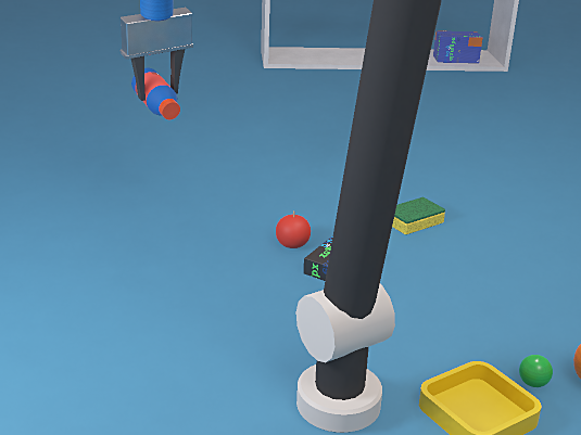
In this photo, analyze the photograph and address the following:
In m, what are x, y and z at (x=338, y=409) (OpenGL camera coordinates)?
(0.057, -0.229, -1.012)

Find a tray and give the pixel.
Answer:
(479, 406)

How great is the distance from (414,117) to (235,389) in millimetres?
450

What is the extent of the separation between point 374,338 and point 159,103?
536 mm

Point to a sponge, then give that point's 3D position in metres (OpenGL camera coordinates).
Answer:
[417,215], at (0.224, 0.004, -1.497)

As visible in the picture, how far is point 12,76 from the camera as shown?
2.190 metres

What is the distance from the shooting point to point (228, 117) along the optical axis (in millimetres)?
1979

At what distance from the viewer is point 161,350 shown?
3.812ft

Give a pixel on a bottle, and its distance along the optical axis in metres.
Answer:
(159, 94), 1.307 metres

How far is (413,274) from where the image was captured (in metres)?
1.367

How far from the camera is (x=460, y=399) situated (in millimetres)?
1086

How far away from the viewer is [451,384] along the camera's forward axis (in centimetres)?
110.3

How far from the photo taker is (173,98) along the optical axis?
131.4 centimetres

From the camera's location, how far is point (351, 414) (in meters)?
1.011

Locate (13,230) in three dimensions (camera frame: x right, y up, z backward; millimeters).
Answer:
(-473, -22, -1453)

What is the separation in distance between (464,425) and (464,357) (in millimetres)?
178
